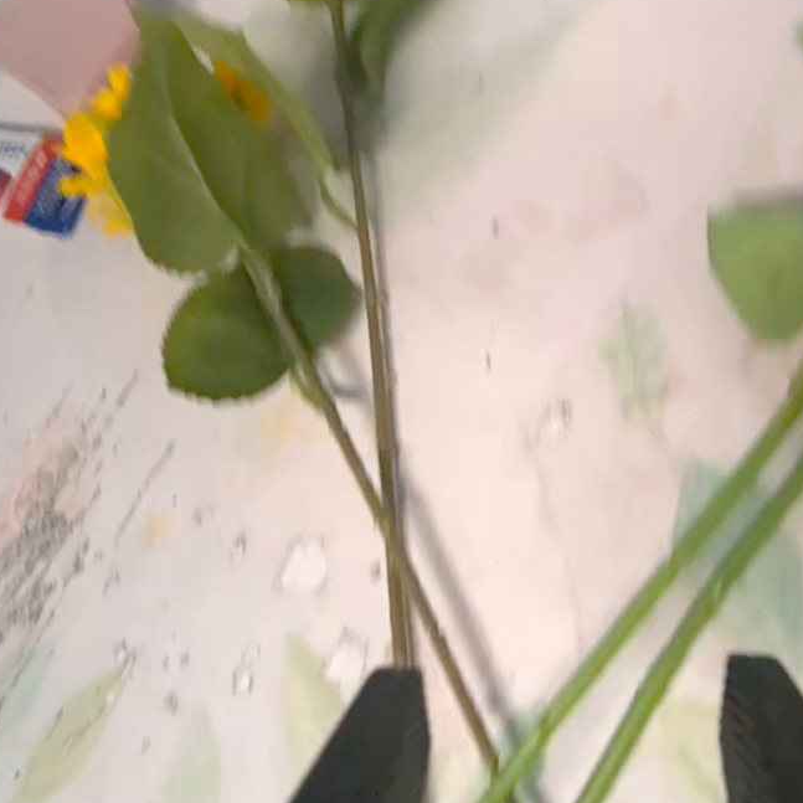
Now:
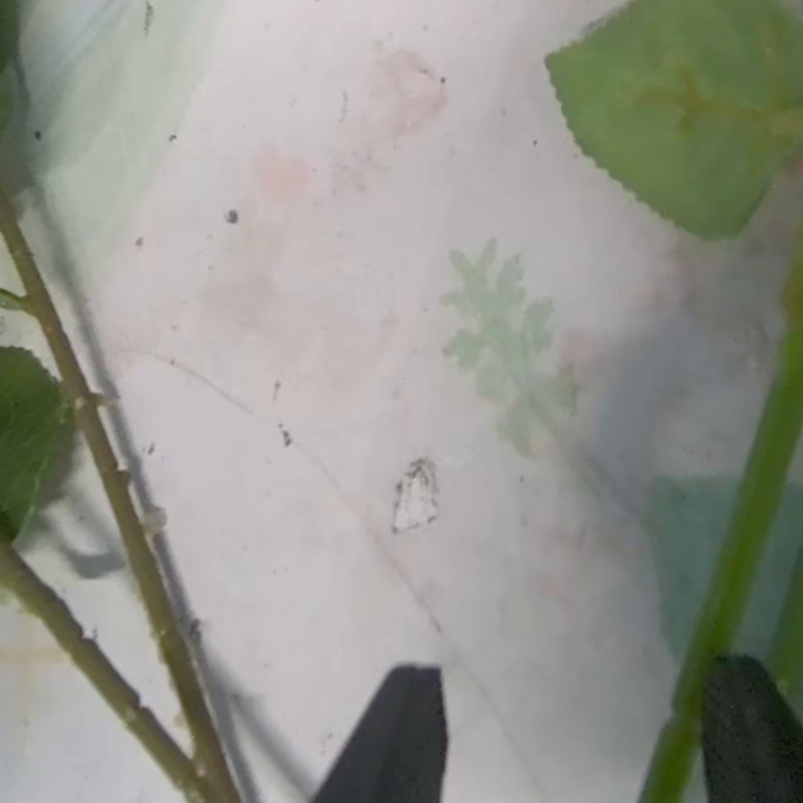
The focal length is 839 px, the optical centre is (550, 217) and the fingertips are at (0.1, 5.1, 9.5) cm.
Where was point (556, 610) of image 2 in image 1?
[615, 506]
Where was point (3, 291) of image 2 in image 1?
[342, 212]
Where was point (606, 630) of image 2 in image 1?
[639, 525]
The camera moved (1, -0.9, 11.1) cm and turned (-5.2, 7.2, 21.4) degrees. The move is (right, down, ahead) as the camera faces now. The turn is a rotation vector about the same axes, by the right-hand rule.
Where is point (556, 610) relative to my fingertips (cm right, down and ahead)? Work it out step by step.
Same point in image 1: (615, 506)
Lens distortion: small
Corrected for the turn = (615, 506) rotated by (5.2, -7.2, -21.4) degrees = (595, 400)
Parallax in y = 400 - 610 = -210 px
Pixels from centre = 400 - 217 = 183 px
Depth = (focal length · move down - pixels from centre · move ahead) / parallax = (839 · (-0.9) - 183 · 11.1) / (-210) = (-755.1 - 2031.3) / (-210) = -2786.4 / (-210) = 13.3 cm
Right of the camera ≈ 0.1 cm
Down from the camera ≈ 5.7 cm
Offset = (right, down, depth) - fingertips = (0.1, 5.7, 13.3) - (0.1, 5.1, 9.5) = (0.0, 0.6, 3.8) cm
If I closed now, would that point be between the fingertips? no
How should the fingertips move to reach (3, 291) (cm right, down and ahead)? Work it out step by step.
Same point in image 1: (342, 212)
Lens distortion: small
Corrected for the turn = (342, 212) rotated by (5.2, -7.2, -21.4) degrees = (227, 235)
Parallax in x = 227 - 3 = 224 px
Pixels from centre = 227 - 550 = -323 px
Depth = (focal length · move right - pixels from centre · move ahead) / parallax = (839 · 1 - (-323) · 11.1) / 224 = (839 - (-3585.3)) / 224 = 4424.3 / 224 = 19.8 cm
Right of the camera ≈ -13.0 cm
Down from the camera ≈ 1.6 cm
Offset = (right, down, depth) - fingertips = (-13.0, 1.6, 19.8) - (0.1, 5.1, 9.5) = (-13.1, -3.5, 10.3) cm
If I closed now, would that point be between the fingertips? no
